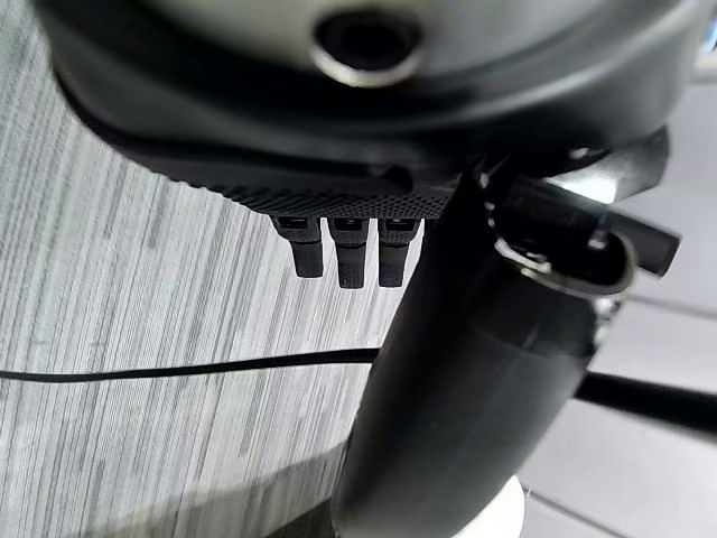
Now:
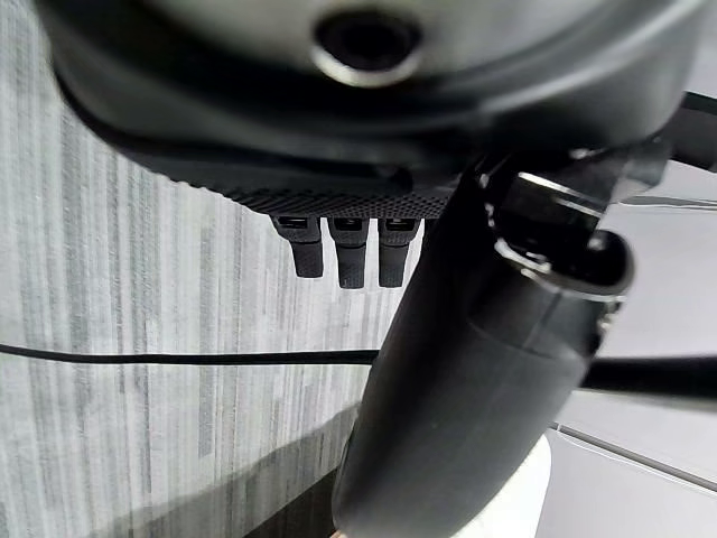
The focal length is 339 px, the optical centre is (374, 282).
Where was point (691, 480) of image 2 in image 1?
out of view
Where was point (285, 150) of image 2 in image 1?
on the gripper
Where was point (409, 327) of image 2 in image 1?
on the gripper
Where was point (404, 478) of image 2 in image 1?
on the gripper
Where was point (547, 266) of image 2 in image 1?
on the gripper
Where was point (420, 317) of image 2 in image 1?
on the gripper
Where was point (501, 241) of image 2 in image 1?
on the gripper
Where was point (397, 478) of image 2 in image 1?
on the gripper
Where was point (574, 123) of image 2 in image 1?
on the gripper
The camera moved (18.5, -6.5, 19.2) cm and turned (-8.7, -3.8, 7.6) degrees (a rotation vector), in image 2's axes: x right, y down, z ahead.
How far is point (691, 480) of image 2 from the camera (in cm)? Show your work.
In image 1: out of view, so can't triangulate
Depth by eye: about 142.2 cm
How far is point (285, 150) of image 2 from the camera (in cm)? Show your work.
In image 1: it moves with the camera, so can't triangulate
Depth by eye: about 6.1 cm
